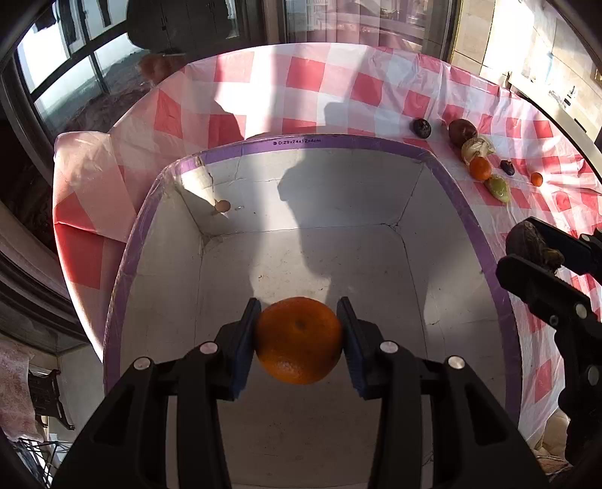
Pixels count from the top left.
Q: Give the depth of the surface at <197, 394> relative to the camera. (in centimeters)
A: 5.5 cm.
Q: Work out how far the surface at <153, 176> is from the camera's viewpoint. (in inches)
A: 7.1 in.
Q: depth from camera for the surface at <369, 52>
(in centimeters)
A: 26.6 cm.
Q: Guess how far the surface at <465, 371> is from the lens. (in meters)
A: 0.057 m.
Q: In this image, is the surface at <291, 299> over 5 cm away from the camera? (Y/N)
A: Y.
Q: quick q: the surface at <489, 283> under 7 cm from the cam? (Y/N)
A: N.
